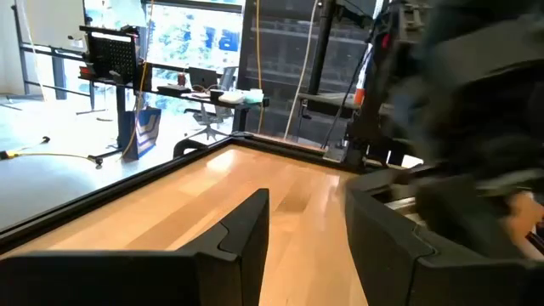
**Question:** Compare pixel (36, 209) with pixel (188, 37): which one is closer to the camera?
**Answer:** Going with pixel (36, 209).

**Question:** Is it the case that pixel (157, 289) is closer to the camera than pixel (194, 163)?
**Answer:** yes

**Question:** Pixel (193, 84) farther than pixel (494, 140) by, in cm? Round it.
**Answer:** by 250 centimetres

